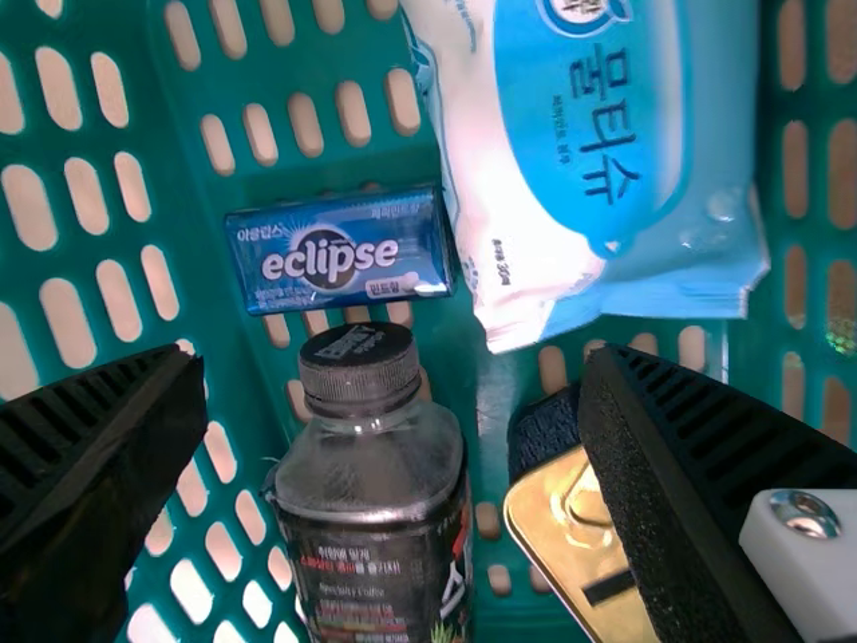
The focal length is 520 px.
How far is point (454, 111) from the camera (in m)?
0.14
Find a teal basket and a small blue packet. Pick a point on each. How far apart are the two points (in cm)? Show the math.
Teal basket: at (156, 117), depth ≈ 18.1 cm
Small blue packet: at (362, 248), depth ≈ 17.6 cm
Offset in the image plane ≈ 8.6 cm
Depth offset = 18.1 − 17.6 = 0.5 cm
Total distance = √(offset in the image plane² + depth offset²) = √(8.6² + 0.5²) = 8.6 cm
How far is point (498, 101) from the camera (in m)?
0.13
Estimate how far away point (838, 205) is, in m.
0.13
